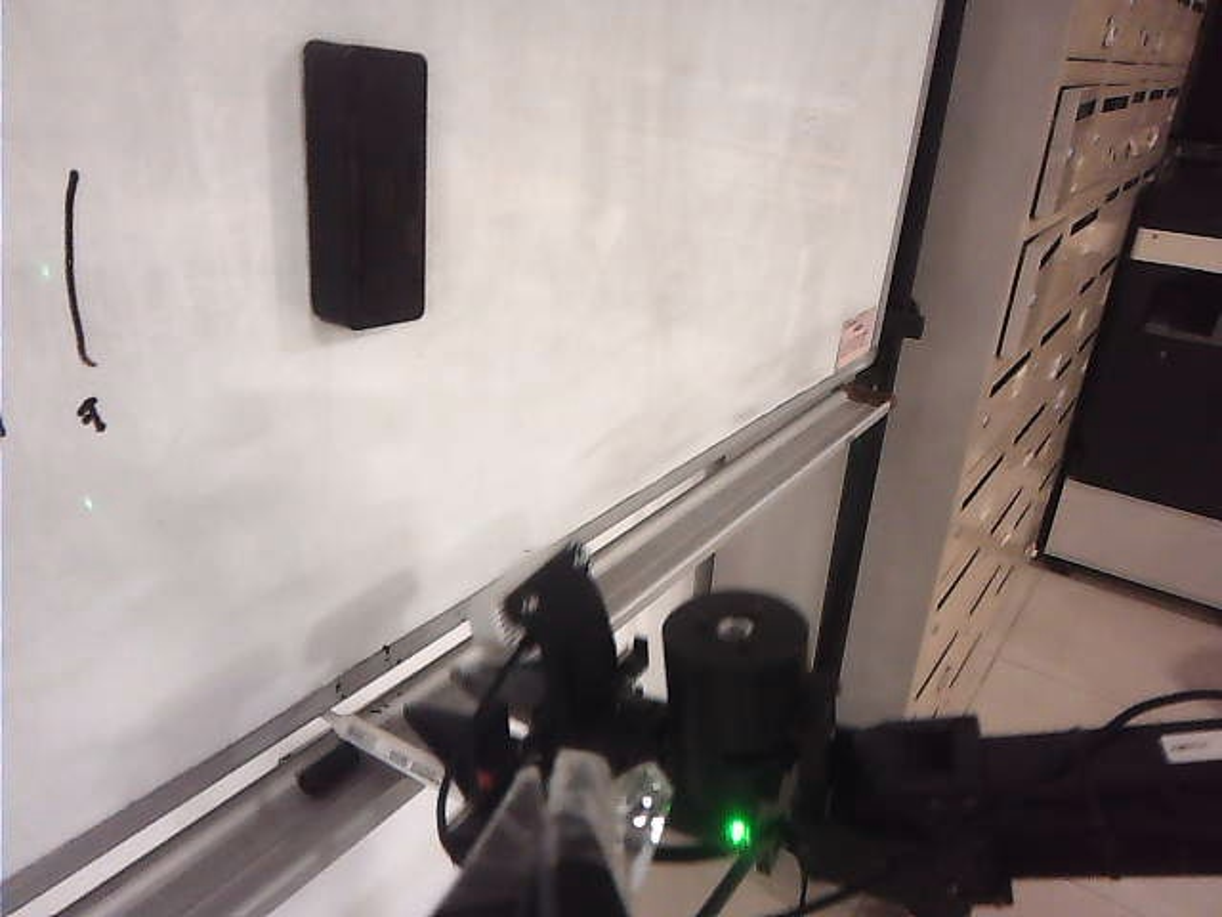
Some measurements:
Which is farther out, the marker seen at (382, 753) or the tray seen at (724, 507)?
The tray.
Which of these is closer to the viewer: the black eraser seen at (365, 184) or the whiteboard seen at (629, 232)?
The nearer one is the black eraser.
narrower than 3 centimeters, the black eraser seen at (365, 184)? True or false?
false
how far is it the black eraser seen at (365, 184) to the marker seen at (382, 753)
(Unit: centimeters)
approx 30.9 centimeters
